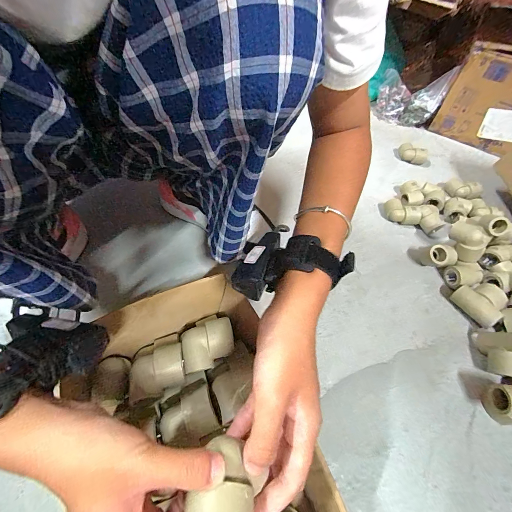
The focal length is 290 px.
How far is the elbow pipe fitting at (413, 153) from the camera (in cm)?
73.9
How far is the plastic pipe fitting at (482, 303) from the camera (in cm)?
46.1
